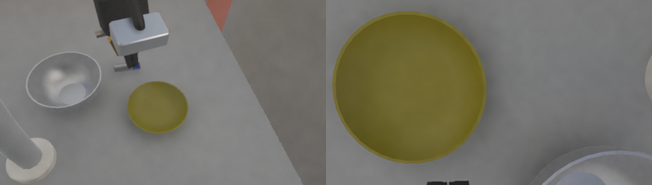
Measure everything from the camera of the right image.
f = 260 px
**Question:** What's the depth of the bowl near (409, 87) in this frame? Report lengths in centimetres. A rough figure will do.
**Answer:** 26 cm

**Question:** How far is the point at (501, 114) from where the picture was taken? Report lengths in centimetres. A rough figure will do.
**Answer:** 28 cm

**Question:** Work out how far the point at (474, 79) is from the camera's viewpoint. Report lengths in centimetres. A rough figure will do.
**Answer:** 26 cm

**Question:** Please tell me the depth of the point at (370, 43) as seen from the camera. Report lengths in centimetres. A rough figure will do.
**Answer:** 25 cm

